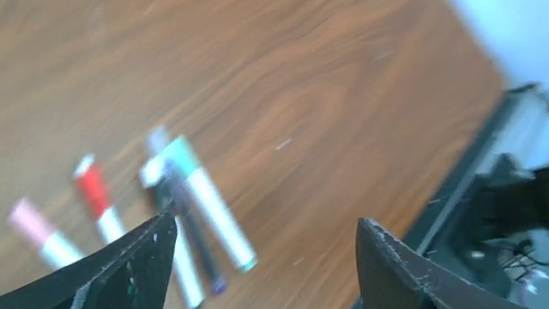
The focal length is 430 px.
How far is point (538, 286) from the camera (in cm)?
57.0
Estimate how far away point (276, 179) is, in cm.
41.1
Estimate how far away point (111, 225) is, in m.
0.317
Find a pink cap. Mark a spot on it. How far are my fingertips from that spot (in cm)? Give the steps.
Where the fingertips would meet: pixel (263, 225), depth ≈ 14.8 cm
Pink cap: pixel (26, 217), depth ≈ 29.4 cm
Forward = object depth − fingertip depth = 29.4 − 14.8 = 14.6 cm
Right of the fingertips ≈ -17.1 cm
Down from the fingertips ≈ 1.9 cm
Total distance = √(forward² + right² + down²) = √(14.6² + (-17.1)² + 1.9²) = 22.6 cm
